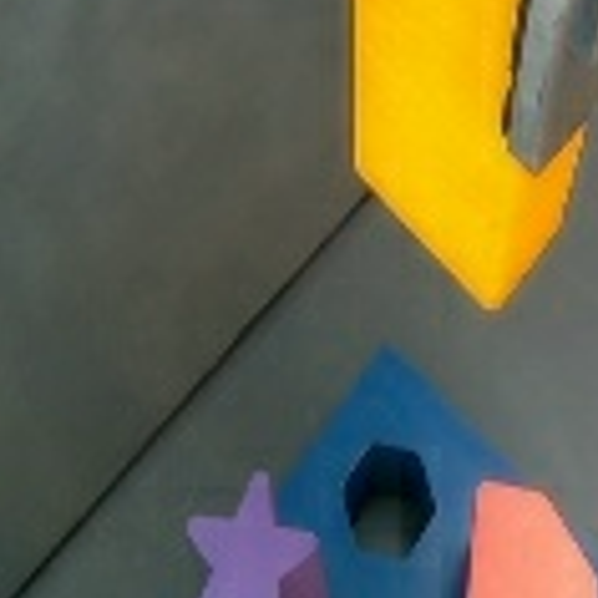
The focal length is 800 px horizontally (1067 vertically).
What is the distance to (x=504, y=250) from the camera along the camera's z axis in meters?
0.171

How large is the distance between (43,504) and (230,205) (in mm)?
151

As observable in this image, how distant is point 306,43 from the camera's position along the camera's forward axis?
1.553 feet

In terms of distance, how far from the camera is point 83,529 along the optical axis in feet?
1.458

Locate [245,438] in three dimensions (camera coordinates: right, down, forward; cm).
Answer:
(-2.8, 5.6, 45.4)

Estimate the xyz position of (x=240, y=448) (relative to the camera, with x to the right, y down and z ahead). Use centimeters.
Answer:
(-3.1, 6.0, 45.2)

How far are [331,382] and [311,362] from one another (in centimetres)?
1.5

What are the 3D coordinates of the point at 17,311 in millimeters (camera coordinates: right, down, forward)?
(-139, 3, 416)

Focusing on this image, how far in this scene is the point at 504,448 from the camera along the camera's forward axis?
1.423 feet

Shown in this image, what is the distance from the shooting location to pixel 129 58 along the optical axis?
42.9cm

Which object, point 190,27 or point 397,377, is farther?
point 190,27

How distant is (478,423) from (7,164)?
0.266 meters

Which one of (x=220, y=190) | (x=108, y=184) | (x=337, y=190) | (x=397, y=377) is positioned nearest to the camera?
(x=397, y=377)

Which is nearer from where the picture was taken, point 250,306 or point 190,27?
point 190,27

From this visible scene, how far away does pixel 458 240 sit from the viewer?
0.592 ft

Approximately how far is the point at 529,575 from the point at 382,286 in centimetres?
19.7

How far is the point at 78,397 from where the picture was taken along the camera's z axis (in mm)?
433

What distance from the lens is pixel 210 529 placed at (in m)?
0.278

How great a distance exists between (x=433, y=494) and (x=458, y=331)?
0.107m

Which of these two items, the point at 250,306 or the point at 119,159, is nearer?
the point at 119,159

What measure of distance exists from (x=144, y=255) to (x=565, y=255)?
0.248 metres

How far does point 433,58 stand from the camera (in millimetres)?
155

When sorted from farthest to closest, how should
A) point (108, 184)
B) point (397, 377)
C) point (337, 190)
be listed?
point (337, 190) > point (108, 184) > point (397, 377)
